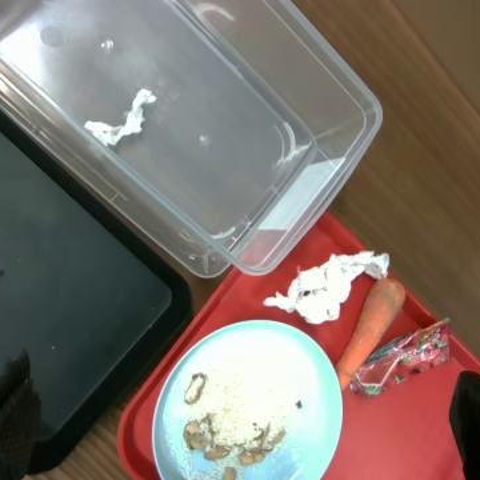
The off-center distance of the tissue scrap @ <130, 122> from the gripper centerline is 10.2 cm to the left.
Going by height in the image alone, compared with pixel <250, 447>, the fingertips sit higher.
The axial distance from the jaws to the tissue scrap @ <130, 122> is 32.1 cm.
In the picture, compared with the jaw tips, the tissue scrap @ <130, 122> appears higher.
